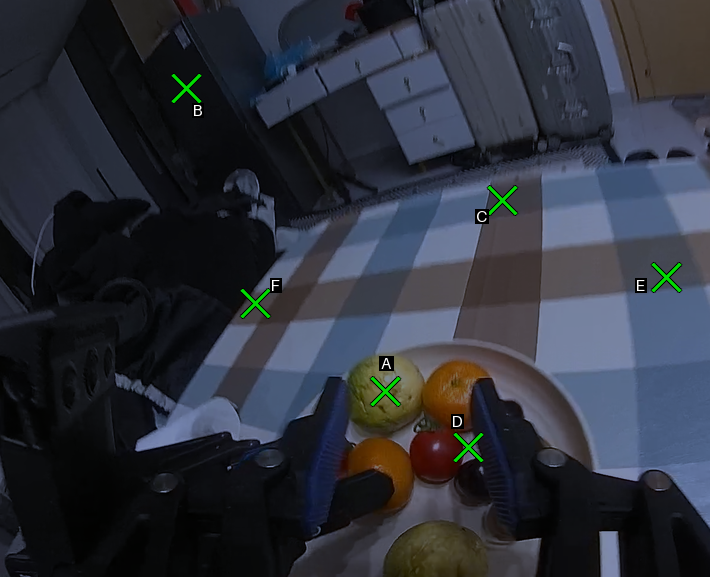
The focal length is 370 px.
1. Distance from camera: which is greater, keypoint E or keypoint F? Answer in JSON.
{"answer": "keypoint F"}
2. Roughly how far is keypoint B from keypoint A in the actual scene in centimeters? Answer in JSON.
{"answer_cm": 234.0}
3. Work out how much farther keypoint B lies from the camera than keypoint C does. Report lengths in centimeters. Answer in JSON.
{"answer_cm": 143.5}
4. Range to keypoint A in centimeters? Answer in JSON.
{"answer_cm": 21.3}
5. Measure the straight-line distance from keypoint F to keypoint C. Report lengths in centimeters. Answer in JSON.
{"answer_cm": 36.2}
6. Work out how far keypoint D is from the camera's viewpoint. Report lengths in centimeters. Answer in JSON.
{"answer_cm": 19.8}
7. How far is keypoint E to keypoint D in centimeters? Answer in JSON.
{"answer_cm": 19.7}
